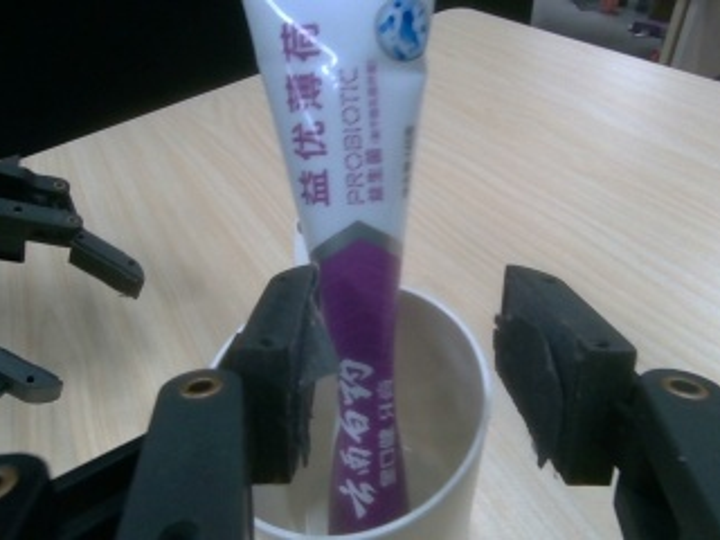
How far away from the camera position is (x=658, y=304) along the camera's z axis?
25.1 centimetres

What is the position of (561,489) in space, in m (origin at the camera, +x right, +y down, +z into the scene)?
(0.080, 0.088, 0.193)

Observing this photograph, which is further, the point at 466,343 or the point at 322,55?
the point at 466,343

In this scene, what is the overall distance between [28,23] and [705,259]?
621mm

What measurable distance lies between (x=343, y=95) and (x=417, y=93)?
1.8cm

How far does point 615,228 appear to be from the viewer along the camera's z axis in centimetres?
29.6

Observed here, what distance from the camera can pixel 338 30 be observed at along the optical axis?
0.329 feet

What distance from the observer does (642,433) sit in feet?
0.212

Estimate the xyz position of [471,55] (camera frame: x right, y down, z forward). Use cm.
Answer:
(11.5, -22.1, 50.0)

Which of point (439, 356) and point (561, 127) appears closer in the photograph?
point (439, 356)

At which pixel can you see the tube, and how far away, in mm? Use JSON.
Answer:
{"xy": [356, 226], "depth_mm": 112}

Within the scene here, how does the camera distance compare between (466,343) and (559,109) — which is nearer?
(466,343)

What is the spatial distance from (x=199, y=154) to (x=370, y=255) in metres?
0.353

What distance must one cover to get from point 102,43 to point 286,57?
541 mm

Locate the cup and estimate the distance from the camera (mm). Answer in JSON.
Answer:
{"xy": [453, 361], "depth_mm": 142}

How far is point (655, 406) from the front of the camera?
62 millimetres

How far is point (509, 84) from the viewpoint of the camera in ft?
1.460

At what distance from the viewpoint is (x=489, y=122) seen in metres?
0.402

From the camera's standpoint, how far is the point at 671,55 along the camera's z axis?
5.161 ft
